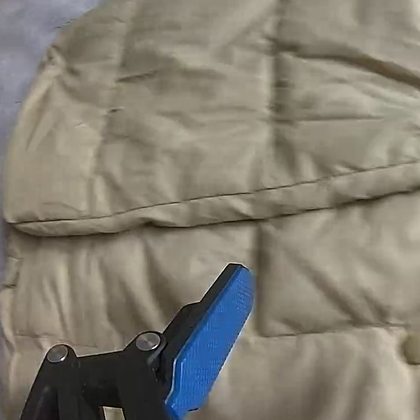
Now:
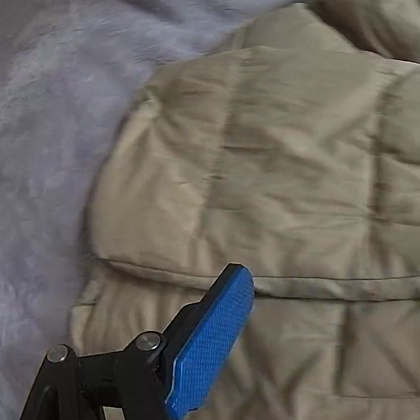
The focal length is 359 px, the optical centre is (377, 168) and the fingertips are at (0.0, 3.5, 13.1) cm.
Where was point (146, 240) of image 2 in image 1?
[46, 189]
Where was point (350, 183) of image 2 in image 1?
[248, 86]
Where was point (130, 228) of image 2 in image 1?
[31, 182]
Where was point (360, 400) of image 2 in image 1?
[288, 339]
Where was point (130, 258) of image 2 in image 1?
[33, 215]
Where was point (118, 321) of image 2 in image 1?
[37, 296]
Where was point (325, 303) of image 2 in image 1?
[233, 226]
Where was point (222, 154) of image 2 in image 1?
[119, 88]
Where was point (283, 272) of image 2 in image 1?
[182, 194]
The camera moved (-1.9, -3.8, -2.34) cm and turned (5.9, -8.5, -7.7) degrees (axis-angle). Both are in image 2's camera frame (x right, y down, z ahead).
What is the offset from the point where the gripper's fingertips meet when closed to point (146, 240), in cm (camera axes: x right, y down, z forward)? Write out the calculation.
Match in image 1: (46, 189)
Lens distortion: too large to triangulate
Estimated depth ≈ 17.8 cm
Right of the camera ≈ -13.7 cm
Down from the camera ≈ 4.3 cm
From the fingertips = (right, down, depth) - fingertips = (-13.7, 4.3, 17.8) - (0.0, 3.5, 13.1) = (-13.7, 0.8, 4.7) cm
If I closed now, would that point be between the fingertips? no
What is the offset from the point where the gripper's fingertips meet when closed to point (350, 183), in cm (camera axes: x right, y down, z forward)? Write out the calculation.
Match in image 1: (248, 86)
Lens distortion: too large to triangulate
Estimated depth ≈ 20.0 cm
Right of the camera = (x - centre x) · depth / focal length = (350 - 377) · 20.0 / 359 = -1.5 cm
Down from the camera = (y - centre y) · depth / focal length = (183 - 168) · 20.0 / 359 = 0.8 cm
From the fingertips = (right, down, depth) - fingertips = (-1.5, 0.8, 20.0) - (0.0, 3.5, 13.1) = (-1.5, -2.7, 6.9) cm
If I closed now, would that point be between the fingertips? no
